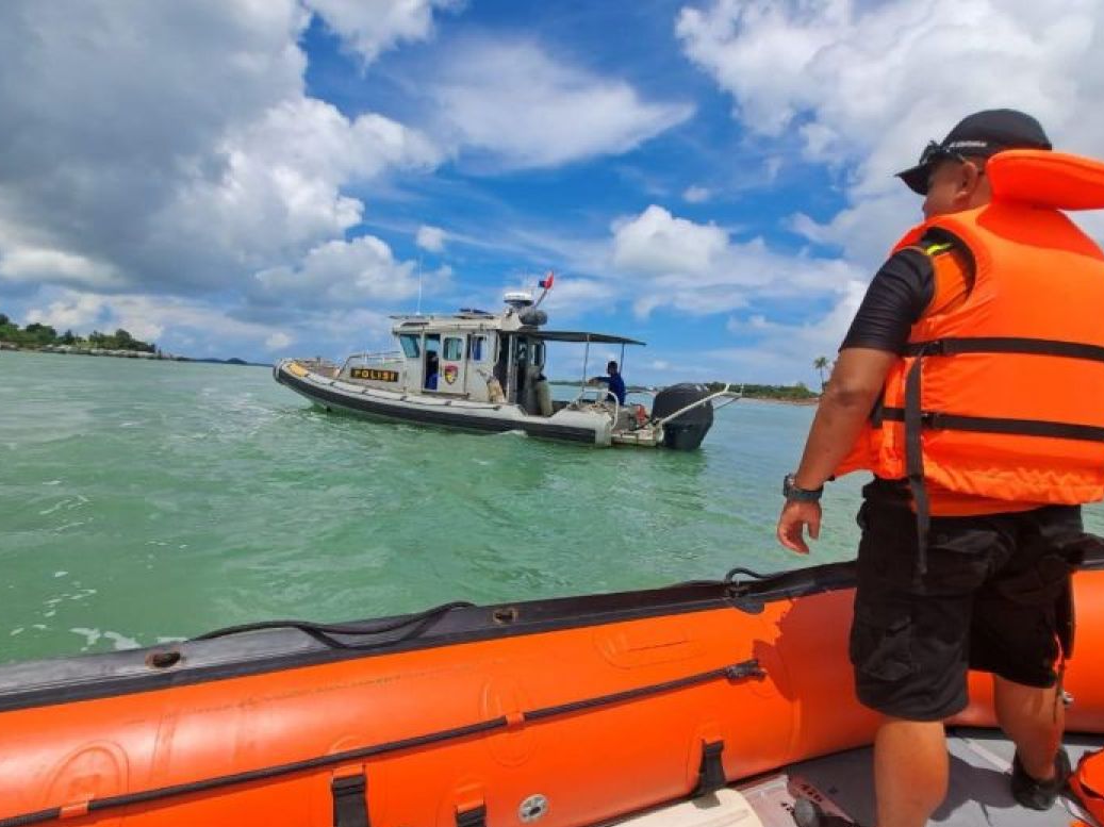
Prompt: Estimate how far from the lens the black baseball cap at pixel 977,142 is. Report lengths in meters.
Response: 1.28 m

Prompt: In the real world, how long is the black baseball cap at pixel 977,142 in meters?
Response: 0.26 m

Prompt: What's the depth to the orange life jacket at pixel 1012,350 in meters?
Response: 1.23 m

